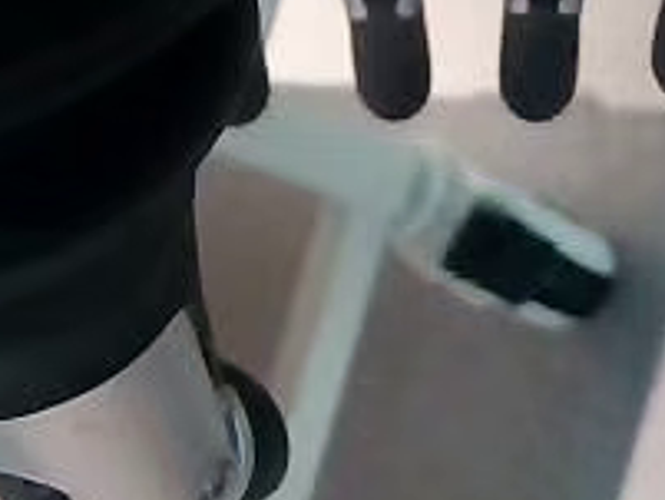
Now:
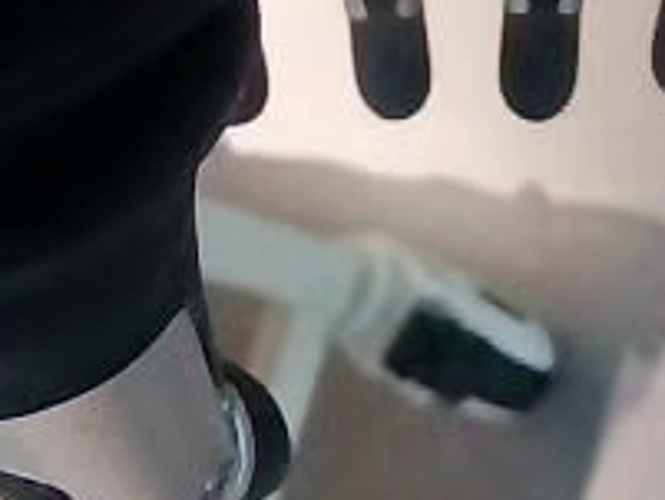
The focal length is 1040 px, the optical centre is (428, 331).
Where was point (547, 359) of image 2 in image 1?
[608, 263]
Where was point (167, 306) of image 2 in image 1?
on the gripper
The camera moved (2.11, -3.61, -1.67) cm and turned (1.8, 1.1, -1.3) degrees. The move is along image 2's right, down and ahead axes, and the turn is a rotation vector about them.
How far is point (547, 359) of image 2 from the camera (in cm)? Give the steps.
In image 1: (608, 263)
Lens distortion: small
Corrected for the turn = (608, 263) rotated by (-1.8, -1.1, 1.3) degrees = (588, 300)
Disparity in y = 300 − 359 = -59 px
Pixels from centre = 300 − 331 = -31 px
Depth = (focal length × move down − pixels from centre × move ahead) / disparity = (1040 × (-3.61) − (-31) × (-1.67)) / (-59) = (-3754.4 − 51.77) / (-59) = -3806.17 / (-59) = 64.5 cm
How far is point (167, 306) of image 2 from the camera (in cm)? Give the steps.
In image 1: it moves with the camera, so can't triangulate
Depth ≈ 9.5 cm
